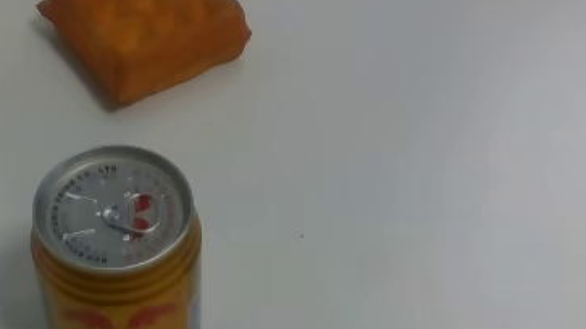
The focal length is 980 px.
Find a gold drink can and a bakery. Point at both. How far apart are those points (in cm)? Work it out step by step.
Gold drink can: at (118, 268), depth ≈ 34.5 cm
Bakery: at (146, 31), depth ≈ 49.7 cm
Difference in the image plane ≈ 11.4 cm
Depth difference = 49.7 − 34.5 = 15.2 cm
Distance = √(difference in the image plane² + depth difference²) = √(11.4² + 15.2²) = 19.0 cm
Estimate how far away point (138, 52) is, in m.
0.49
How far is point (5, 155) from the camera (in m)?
0.49
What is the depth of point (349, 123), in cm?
51.4
